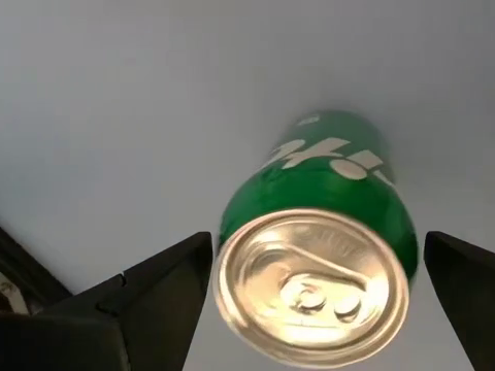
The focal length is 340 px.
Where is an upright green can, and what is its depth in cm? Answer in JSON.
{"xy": [316, 237], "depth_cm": 9.2}
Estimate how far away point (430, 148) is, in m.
0.195
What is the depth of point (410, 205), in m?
0.212
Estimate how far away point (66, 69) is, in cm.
20.3
